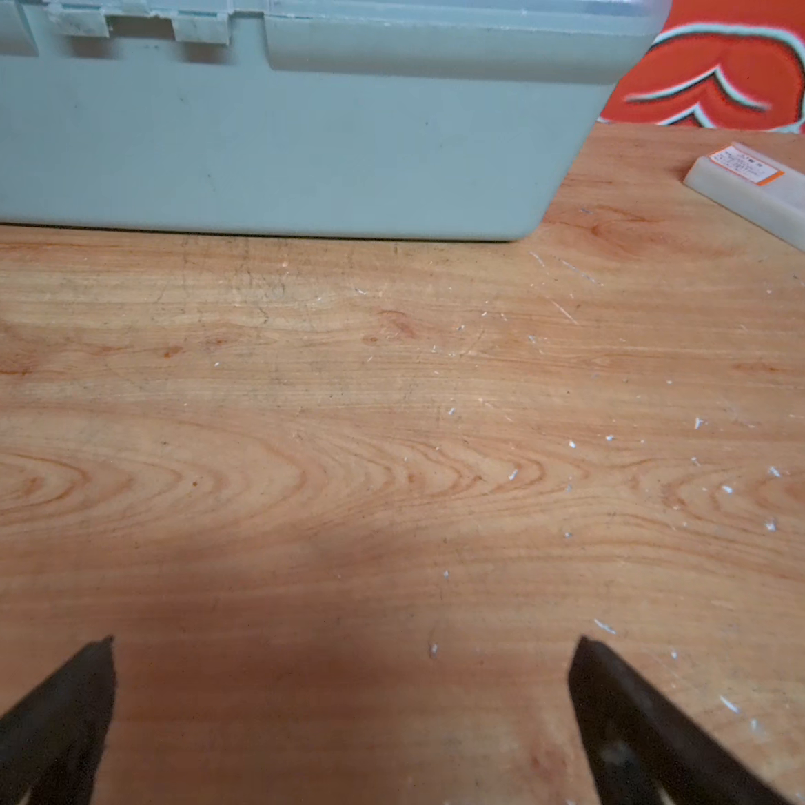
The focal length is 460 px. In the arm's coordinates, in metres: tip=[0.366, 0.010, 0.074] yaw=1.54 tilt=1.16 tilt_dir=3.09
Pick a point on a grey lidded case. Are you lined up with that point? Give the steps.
Grey lidded case: at (170, 144)
Going straight down, the gripper lands at: (328, 709)
Gap right in the image: about -0.077 m
Gap up in the image: about 0.201 m
Image right, in the arm's axes = (cos(yaw), sin(yaw)) = (cos(1.54), sin(1.54)) = (0.031, 1.000)
Image up, in the arm's axes = (-sin(yaw), cos(yaw)) = (-1.000, 0.031)
Move = gap right * image right + gap up * image up = -0.077 * (0.031, 1.000) + 0.201 * (-1.000, 0.031) = (-0.203, -0.071) m
Goal = tip + move = (0.366, 0.010) + (-0.203, -0.071) = (0.163, -0.061) m
Length of the move = sqrt((-0.203)^2 + (-0.071)^2) = 0.215 m
Lined up (within 0.02 m)? 0.215 >= 0.02, so no
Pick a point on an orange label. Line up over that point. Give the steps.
Orange label: at (745, 166)
Going straight down, the gripper lands at: (328, 709)
Gap right in the image: about 0.284 m
Gap up in the image: about 0.298 m
Image right, in the arm's axes = (cos(yaw), sin(yaw)) = (cos(1.54), sin(1.54)) = (0.031, 1.000)
Image up, in the arm's axes = (-sin(yaw), cos(yaw)) = (-1.000, 0.031)
Move = gap right * image right + gap up * image up = 0.284 * (0.031, 1.000) + 0.298 * (-1.000, 0.031) = (-0.289, 0.293) m
Goal = tip + move = (0.366, 0.010) + (-0.289, 0.293) = (0.077, 0.303) m
Length of the move = sqrt((-0.289)^2 + 0.293^2) = 0.412 m
Lined up already (within 0.02 m)? 0.412 >= 0.02, so no
